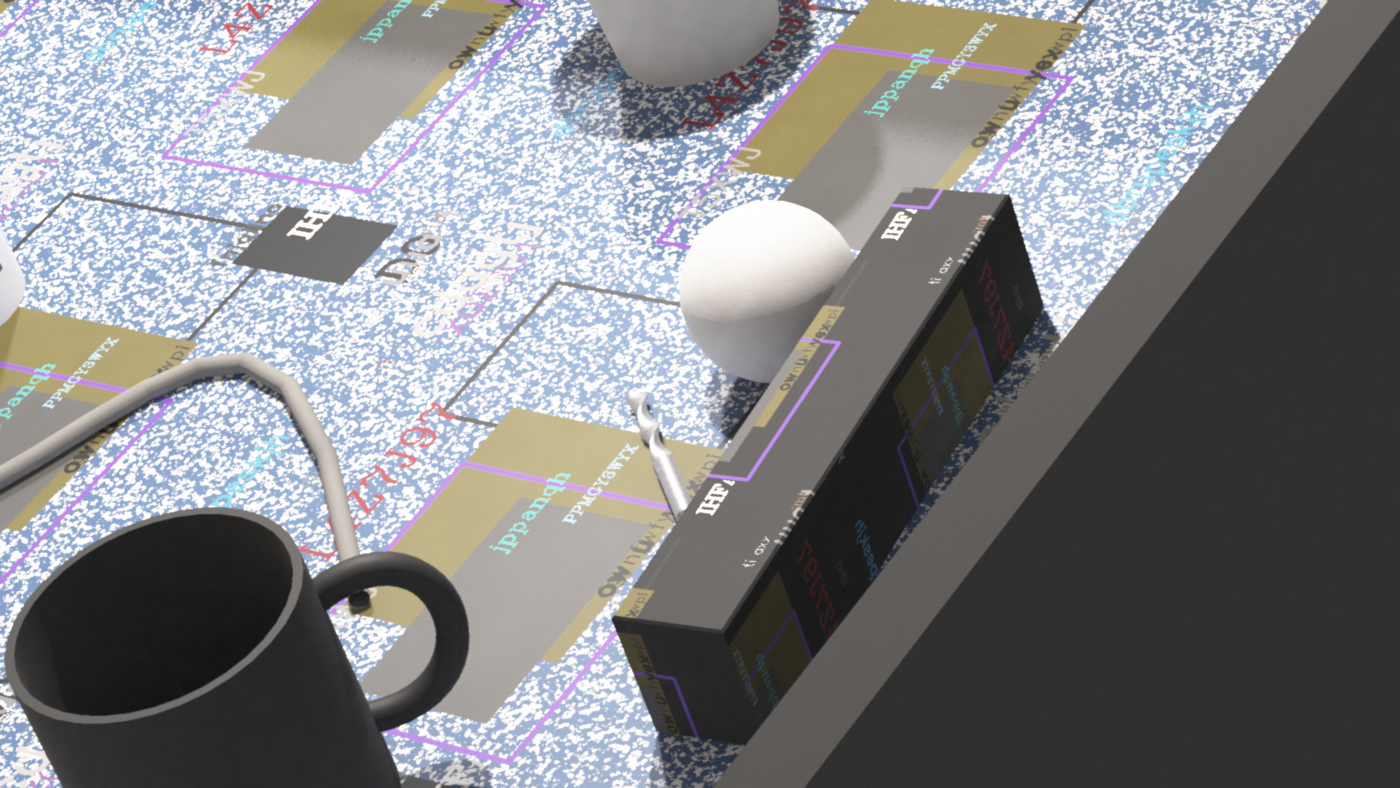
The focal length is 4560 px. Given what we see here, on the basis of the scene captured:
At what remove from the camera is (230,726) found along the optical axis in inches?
49.66

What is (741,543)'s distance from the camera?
1.301 metres

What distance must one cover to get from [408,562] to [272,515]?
0.166 meters

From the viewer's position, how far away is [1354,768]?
1.153m

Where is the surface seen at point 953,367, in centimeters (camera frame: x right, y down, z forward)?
(7.7, -0.8, 137.5)

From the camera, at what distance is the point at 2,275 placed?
5.203ft

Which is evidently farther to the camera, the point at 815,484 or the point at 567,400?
the point at 567,400

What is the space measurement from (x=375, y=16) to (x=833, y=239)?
32.5cm

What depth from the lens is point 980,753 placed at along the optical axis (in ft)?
3.304

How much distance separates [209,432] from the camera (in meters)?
1.502

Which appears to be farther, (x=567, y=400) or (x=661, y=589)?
(x=567, y=400)

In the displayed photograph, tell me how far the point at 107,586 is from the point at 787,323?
22.5 centimetres

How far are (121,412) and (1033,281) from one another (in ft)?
1.041

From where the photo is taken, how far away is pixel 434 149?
1596mm

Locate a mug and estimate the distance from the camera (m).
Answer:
[193,627], 1.345 m

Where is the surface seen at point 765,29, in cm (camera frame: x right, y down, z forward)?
(2.3, -12.7, 158.3)

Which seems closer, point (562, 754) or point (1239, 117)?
point (1239, 117)

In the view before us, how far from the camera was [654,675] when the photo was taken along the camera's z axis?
130.1 centimetres
